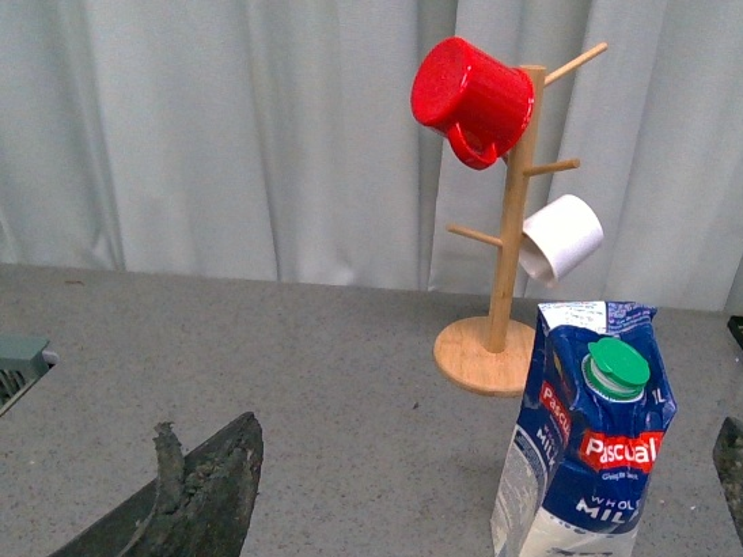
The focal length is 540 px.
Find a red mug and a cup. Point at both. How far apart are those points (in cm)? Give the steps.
Red mug: at (472, 98), depth: about 38.7 cm
Cup: at (563, 231), depth: about 50.7 cm
Difference in the image plane: about 11.8 cm
Depth difference = 50.7 - 38.7 = 12.0 cm
Straight-line distance = sqrt(difference in the image plane^2 + depth difference^2) = sqrt(11.8^2 + 12.0^2) = 16.8 cm
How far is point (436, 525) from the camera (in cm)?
41.2
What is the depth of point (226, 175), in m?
0.64
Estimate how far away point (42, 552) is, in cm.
37.2
